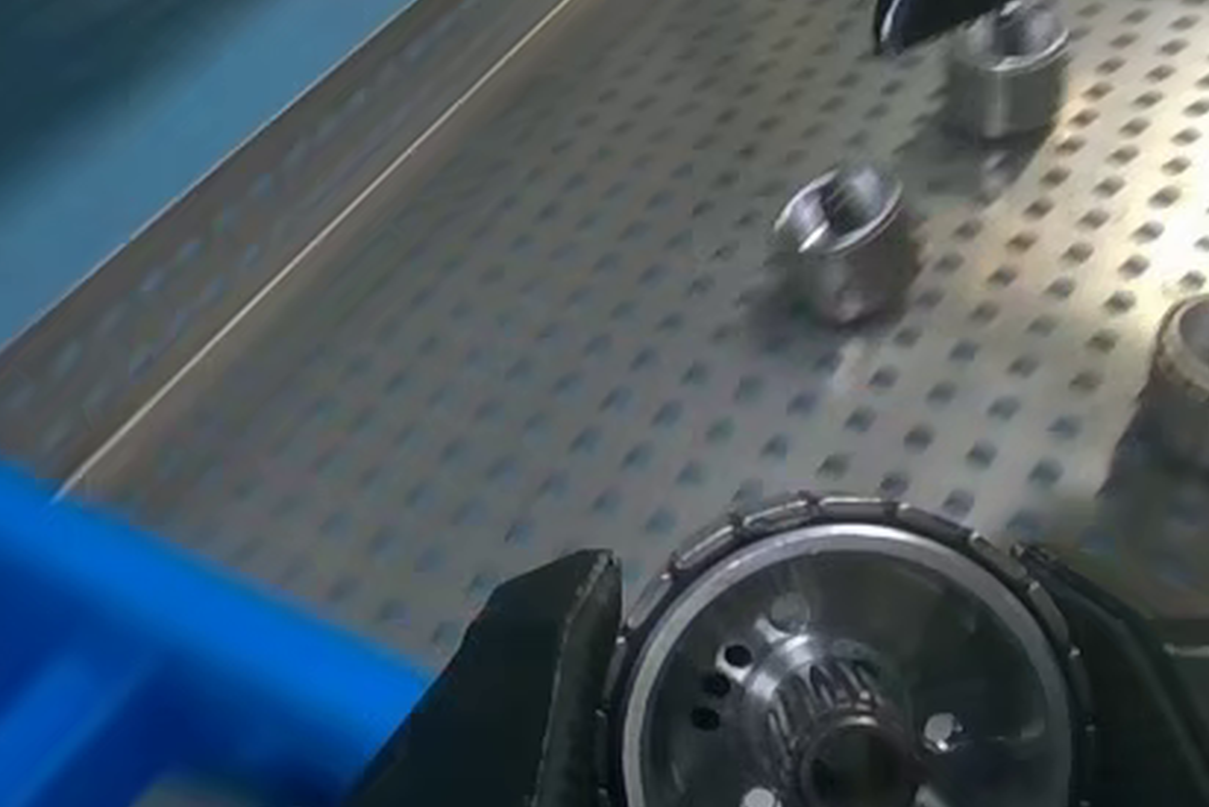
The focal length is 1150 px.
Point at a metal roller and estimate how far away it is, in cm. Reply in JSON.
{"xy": [852, 726], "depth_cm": 8.8}
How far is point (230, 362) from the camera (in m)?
0.322
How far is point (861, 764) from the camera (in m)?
0.088
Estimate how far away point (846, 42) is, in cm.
37.8
